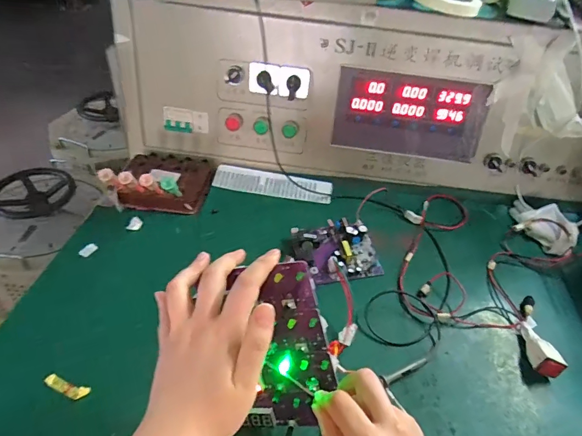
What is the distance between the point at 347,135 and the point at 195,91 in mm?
270

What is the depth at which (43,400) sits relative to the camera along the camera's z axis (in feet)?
1.442

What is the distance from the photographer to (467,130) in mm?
642

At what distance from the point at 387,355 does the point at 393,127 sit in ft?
1.199

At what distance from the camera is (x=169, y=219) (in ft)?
2.118

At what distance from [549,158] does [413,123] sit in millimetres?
231

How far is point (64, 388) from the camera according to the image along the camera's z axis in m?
0.450

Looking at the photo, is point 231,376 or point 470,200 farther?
point 470,200

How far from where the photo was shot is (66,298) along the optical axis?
20.89 inches

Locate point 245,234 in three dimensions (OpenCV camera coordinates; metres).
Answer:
(-0.072, 0.026, 0.634)

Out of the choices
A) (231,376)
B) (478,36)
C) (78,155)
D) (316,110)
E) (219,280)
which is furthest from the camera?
(78,155)

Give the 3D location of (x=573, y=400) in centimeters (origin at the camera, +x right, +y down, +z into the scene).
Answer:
(33.2, 21.5, 45.3)

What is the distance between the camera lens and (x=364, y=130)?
668mm

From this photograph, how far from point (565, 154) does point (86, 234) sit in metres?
0.765

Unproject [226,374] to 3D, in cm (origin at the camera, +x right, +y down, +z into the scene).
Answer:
(-4.6, 11.2, 28.7)

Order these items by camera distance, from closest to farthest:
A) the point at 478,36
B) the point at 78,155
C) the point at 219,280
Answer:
the point at 219,280 → the point at 478,36 → the point at 78,155

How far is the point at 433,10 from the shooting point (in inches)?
22.95

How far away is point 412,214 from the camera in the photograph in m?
0.661

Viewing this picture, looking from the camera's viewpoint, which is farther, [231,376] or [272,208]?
[272,208]

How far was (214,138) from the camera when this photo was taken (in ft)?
2.354

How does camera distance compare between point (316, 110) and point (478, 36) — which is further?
point (316, 110)

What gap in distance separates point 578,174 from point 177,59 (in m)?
0.687

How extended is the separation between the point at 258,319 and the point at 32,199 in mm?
783
